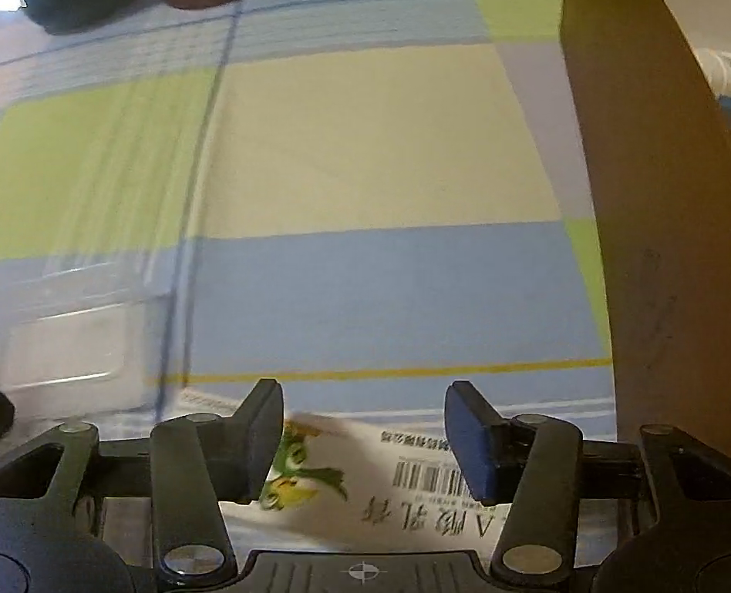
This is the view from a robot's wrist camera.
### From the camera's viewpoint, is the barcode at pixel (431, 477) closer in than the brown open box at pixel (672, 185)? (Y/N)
N

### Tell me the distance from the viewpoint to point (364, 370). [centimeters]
21.7 centimeters

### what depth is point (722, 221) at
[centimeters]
10.8 centimeters

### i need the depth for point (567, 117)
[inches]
11.1 inches

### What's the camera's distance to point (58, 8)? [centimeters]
38.0 centimeters

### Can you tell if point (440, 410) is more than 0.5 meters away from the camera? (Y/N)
N

